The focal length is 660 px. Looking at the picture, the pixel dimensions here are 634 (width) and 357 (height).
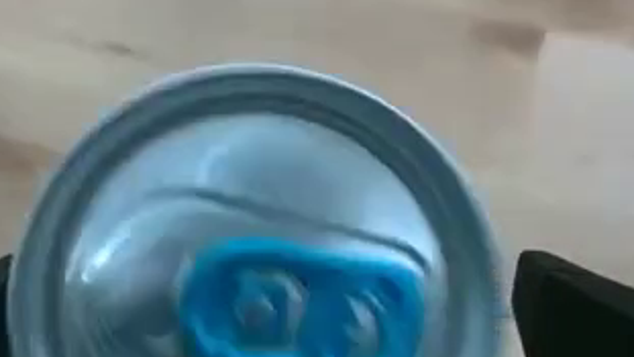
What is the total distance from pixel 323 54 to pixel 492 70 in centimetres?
5.1

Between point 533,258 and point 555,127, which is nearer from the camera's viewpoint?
point 533,258

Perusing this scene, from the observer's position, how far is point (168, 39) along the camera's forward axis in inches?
7.75

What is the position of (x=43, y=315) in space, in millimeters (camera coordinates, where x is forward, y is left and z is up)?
(84, 36, -18)

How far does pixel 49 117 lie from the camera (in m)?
0.194

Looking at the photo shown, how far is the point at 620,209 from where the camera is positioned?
213mm

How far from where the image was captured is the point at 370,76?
0.667ft

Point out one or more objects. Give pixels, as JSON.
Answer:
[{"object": "blue-tabbed can", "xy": [259, 302]}]

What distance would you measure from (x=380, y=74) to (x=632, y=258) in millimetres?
94

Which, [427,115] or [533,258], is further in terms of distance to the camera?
[427,115]

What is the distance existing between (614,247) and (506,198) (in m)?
0.036

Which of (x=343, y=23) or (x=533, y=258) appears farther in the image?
(x=343, y=23)

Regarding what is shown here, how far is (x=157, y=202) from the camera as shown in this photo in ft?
0.290

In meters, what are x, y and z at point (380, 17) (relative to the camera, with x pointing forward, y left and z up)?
(0.203, -0.018, 0.048)

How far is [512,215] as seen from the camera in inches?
8.24

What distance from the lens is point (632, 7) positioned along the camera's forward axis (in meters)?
0.212

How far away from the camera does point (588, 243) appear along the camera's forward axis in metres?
0.212

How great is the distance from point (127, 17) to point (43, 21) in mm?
26
